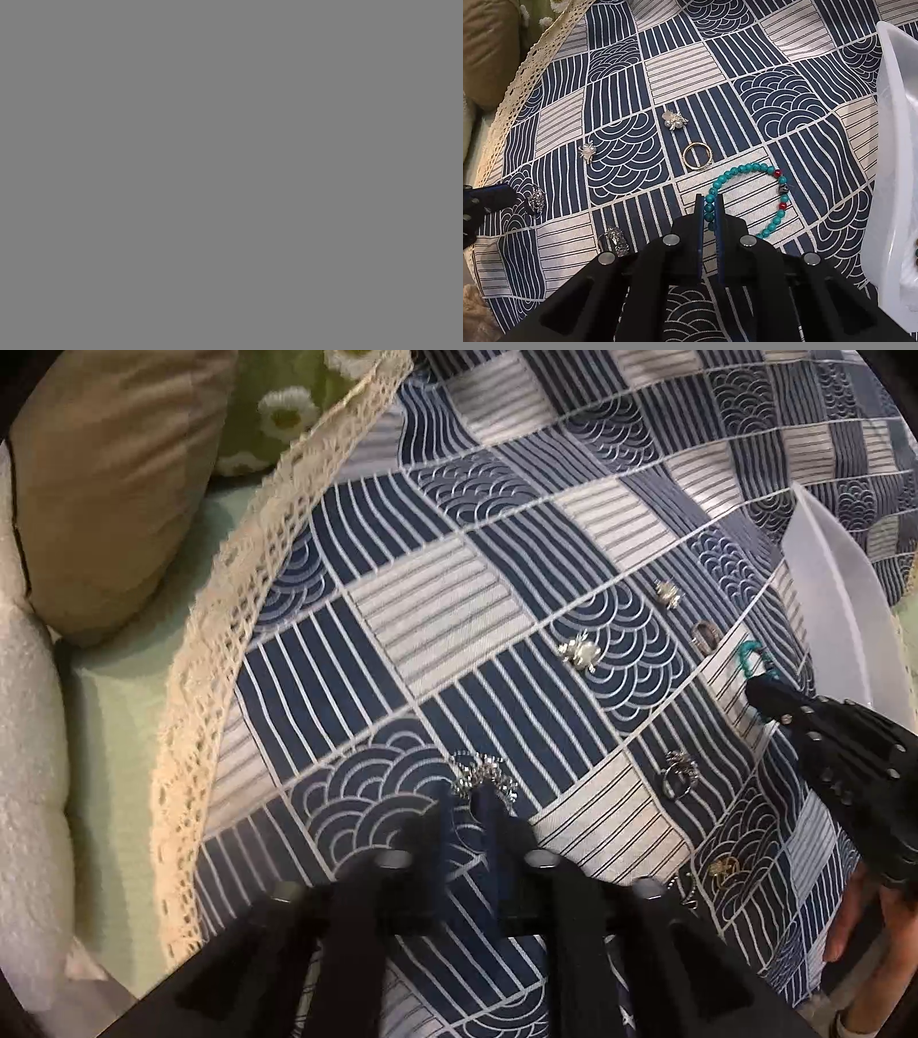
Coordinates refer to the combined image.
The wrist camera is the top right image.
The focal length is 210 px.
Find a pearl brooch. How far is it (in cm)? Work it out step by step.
Location: (674, 121)
Edge pixels: (664, 112), (682, 127)
Size in pixels = sqrt((682 - 664)**2 + (127 - 112)**2) = 23 px
Physical size ~ 2.0 cm
Depth = focal length * physical size / size in pixels = 210 * 2.0 / 23 = 18.3 cm
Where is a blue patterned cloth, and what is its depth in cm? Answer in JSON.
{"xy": [742, 22], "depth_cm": 22.7}
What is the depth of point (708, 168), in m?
0.156
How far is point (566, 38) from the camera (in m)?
0.211
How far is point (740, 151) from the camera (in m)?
0.161
